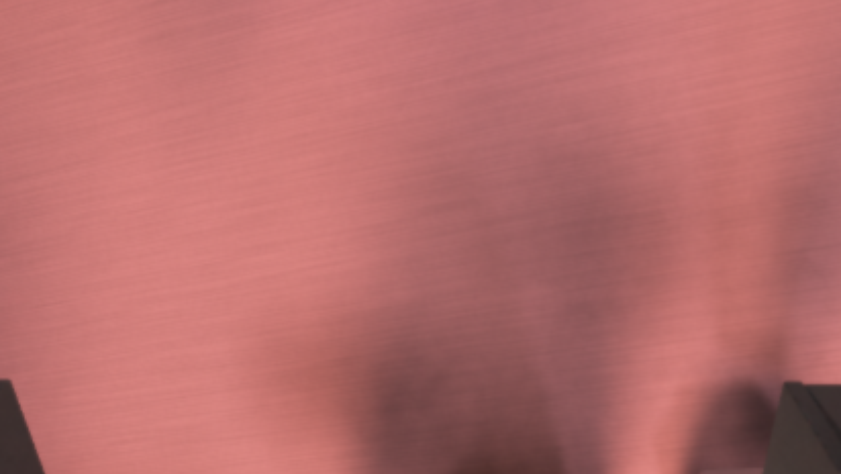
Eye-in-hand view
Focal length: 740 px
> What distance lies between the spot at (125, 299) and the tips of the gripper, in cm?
6.2cm
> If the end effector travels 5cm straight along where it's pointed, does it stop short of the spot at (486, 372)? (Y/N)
N
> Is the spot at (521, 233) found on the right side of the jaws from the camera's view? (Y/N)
Y
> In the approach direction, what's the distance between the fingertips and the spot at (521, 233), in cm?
2.9cm
